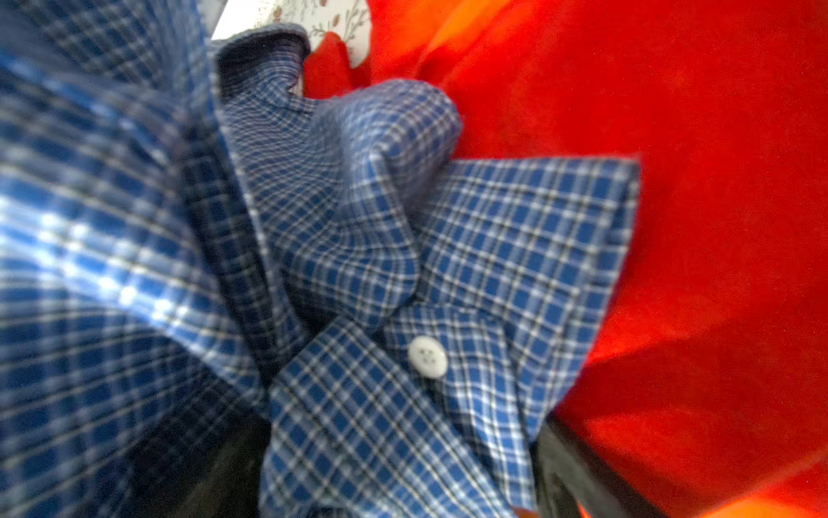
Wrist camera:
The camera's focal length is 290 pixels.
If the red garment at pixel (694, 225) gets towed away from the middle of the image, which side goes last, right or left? Left
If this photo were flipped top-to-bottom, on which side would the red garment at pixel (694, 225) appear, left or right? Right
